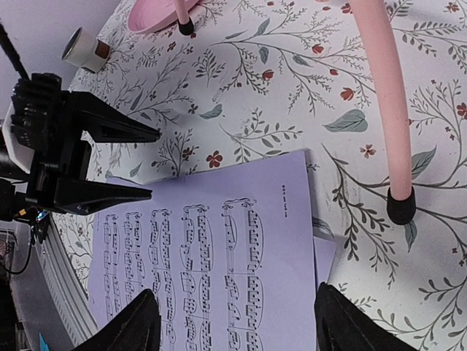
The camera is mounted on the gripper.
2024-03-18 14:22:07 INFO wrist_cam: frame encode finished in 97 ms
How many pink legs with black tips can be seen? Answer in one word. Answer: Two
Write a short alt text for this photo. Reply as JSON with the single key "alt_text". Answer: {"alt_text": "A purple sheet with rows of markings lies on a floral surface, near pink legs with black tips and a black gripper."}
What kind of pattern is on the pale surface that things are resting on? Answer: Flowers and leaves
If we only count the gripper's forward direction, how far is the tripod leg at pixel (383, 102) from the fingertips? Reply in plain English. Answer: About 3.1cm along the axis.
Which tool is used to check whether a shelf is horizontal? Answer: A spirit level
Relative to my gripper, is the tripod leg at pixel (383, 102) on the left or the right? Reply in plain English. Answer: For the tripod leg at pixel (383, 102), it's right.
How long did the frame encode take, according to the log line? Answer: 97 ms
